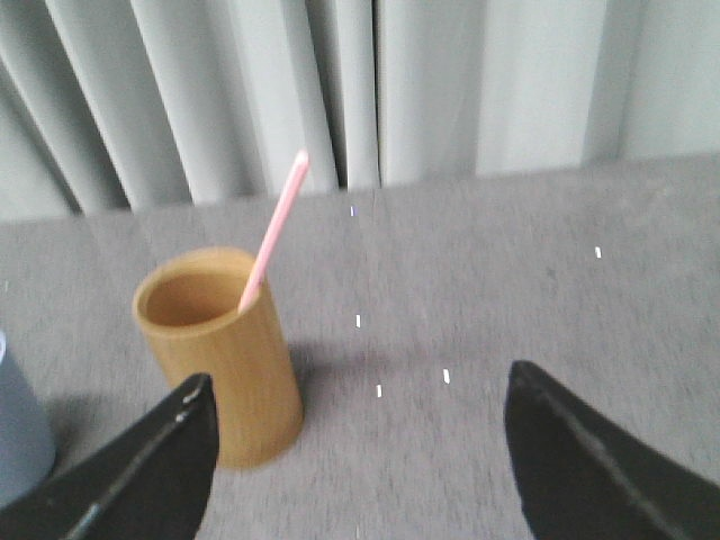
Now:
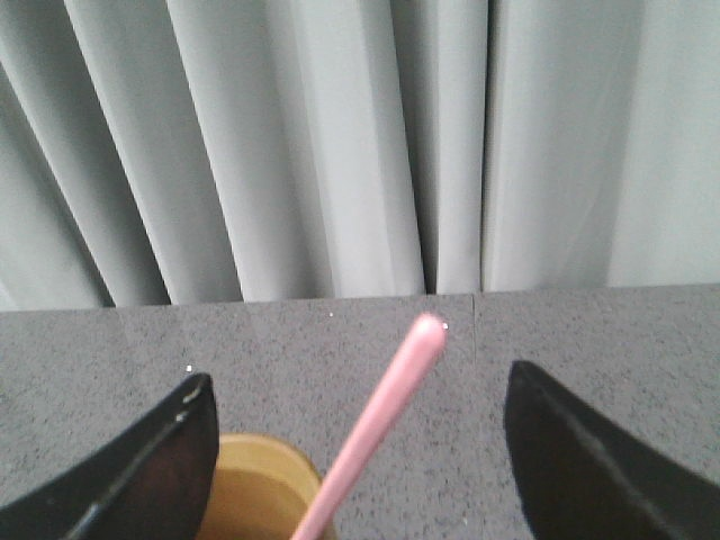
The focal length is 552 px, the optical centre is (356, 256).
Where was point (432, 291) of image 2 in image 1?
[344, 186]
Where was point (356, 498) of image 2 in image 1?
[287, 316]
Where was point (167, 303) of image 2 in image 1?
[127, 209]
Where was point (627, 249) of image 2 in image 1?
[488, 146]
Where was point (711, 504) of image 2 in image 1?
on the gripper
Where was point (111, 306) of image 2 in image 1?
[80, 215]
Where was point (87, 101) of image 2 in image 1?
[45, 37]
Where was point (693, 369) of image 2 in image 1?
[516, 224]
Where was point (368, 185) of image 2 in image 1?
[287, 102]
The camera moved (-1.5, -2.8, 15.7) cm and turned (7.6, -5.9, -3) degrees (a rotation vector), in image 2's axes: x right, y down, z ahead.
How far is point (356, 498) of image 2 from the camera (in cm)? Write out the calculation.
Match in image 1: (287, 316)
Lens distortion: small
Corrected for the turn = (287, 316) rotated by (-7.6, 5.9, 3) degrees = (338, 389)
Shift in y = 389 - 498 = -109 px
Pixels from centre = 389 - 256 = 133 px
Depth = (focal length · move down - pixels from centre · move ahead) / shift = (552 · (-2.8) - 133 · 15.7) / (-109) = (-1545.6 - 2088.1) / (-109) = -3633.7 / (-109) = 33.3 cm
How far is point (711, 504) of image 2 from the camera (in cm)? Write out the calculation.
Match in image 1: it moves with the camera, so can't triangulate
Depth by eye ≈ 6.5 cm
